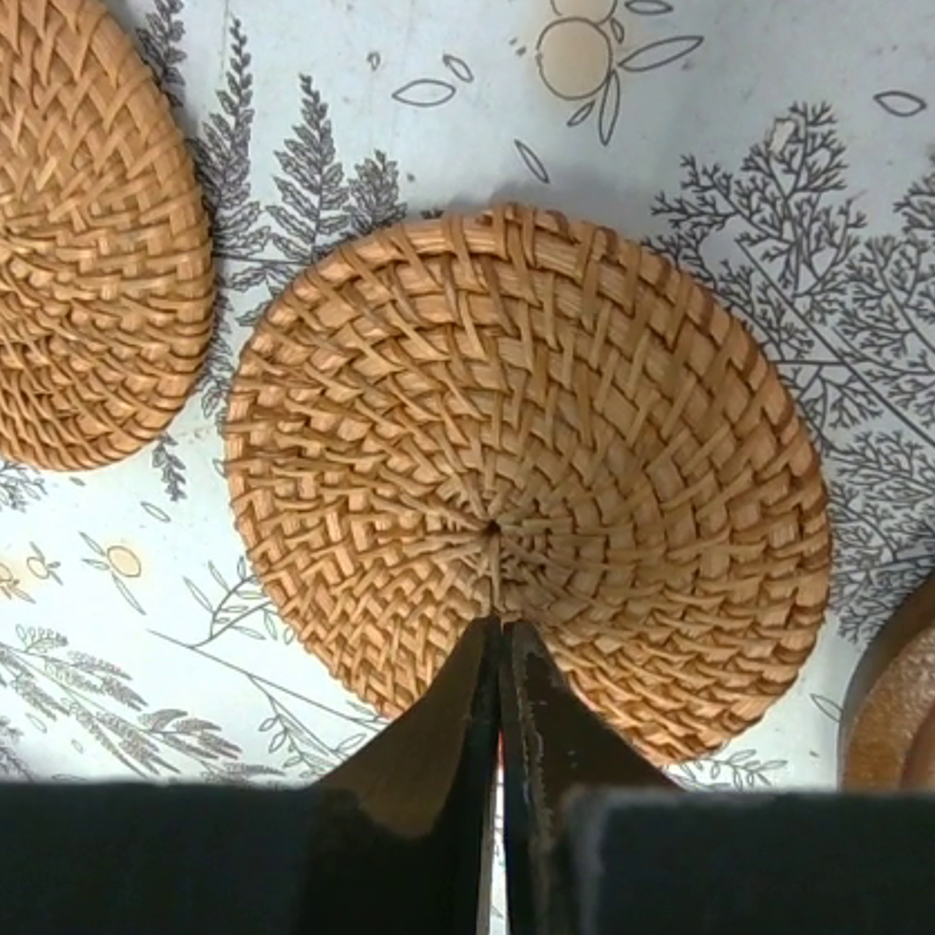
Q1. Is the woven coaster at [502, 412] inside 3 inches of the manipulator's finger tips? Yes or no?
A1. yes

